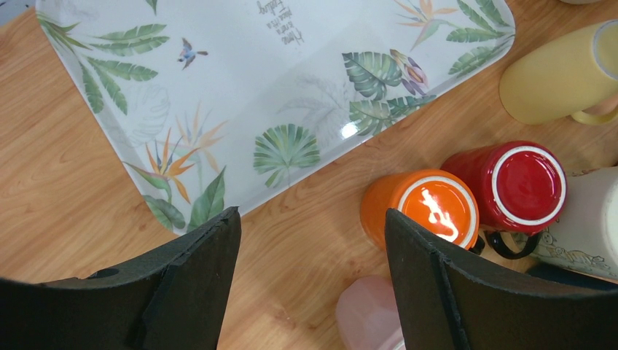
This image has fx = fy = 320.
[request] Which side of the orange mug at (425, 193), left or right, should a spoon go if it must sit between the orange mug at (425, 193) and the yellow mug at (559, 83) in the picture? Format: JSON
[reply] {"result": "right"}
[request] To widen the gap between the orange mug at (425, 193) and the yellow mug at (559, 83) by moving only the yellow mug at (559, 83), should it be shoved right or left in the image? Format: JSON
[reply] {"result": "right"}
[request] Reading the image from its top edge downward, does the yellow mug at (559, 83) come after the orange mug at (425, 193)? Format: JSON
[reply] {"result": "no"}
